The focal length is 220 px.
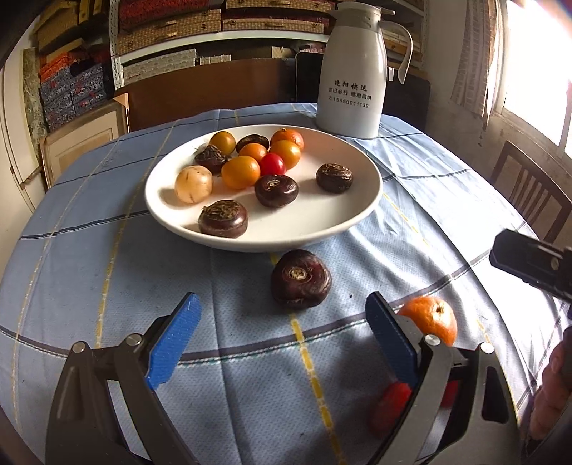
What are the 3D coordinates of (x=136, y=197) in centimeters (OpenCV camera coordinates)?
(-19.1, -4.9, 23.7)

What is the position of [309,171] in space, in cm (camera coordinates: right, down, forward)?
(3.3, -8.0, 26.6)

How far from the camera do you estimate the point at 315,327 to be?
5.43 inches

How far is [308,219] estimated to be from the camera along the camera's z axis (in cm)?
20.2

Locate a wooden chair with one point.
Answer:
(528, 189)

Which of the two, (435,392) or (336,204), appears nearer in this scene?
(435,392)

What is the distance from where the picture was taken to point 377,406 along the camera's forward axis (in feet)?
0.31

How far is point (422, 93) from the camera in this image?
1.00 meters

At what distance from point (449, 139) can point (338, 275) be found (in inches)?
62.07

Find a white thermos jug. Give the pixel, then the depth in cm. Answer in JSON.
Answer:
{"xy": [352, 68], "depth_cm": 29.8}

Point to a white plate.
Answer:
(350,211)

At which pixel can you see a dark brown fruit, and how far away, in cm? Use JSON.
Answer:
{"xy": [300, 283], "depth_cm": 14.0}

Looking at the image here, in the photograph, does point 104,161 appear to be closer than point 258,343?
No

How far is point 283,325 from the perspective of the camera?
0.14 m

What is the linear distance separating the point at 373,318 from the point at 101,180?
0.42m

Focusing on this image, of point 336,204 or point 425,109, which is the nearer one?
point 336,204

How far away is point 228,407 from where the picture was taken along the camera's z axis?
9.8 centimetres

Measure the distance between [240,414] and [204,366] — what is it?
0.04 meters

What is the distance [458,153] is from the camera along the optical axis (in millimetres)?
1054

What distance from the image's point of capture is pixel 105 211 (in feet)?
0.71

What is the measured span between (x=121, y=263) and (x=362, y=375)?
0.22 meters
